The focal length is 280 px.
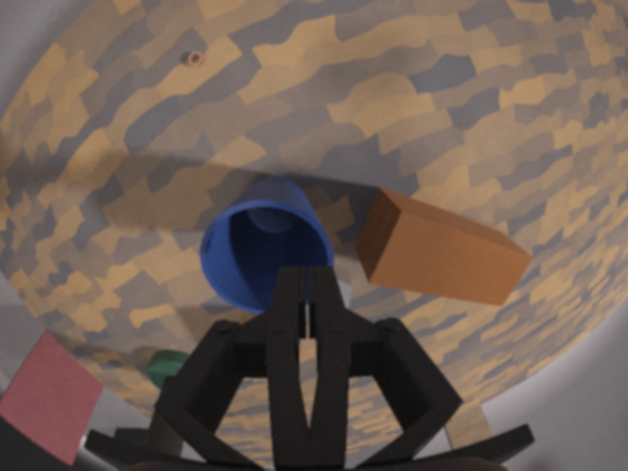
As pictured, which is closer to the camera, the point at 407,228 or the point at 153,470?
the point at 153,470

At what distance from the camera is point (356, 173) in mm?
193

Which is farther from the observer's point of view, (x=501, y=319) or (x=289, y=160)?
(x=501, y=319)

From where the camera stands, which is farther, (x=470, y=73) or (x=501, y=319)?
(x=501, y=319)

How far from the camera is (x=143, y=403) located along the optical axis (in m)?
0.335

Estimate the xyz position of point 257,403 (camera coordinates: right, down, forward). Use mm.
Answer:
(-77, 232, 327)

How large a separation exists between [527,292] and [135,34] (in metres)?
0.474

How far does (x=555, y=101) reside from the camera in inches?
6.59

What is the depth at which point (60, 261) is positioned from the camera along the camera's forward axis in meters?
0.207

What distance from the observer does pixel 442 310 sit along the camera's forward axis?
26.6cm

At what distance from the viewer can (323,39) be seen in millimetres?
149

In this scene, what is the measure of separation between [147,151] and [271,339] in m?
0.179

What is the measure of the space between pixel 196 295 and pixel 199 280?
1.8 centimetres

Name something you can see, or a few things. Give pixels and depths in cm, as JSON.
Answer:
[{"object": "block", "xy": [437, 251], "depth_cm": 17.3}, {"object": "nut", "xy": [192, 55], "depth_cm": 14.2}, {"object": "cup", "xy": [262, 242], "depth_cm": 19.2}]

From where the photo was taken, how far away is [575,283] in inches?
11.10

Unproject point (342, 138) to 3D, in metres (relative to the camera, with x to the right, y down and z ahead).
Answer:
(0.020, -0.067, 0.181)

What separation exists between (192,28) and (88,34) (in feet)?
0.313

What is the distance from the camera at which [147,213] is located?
0.638 feet
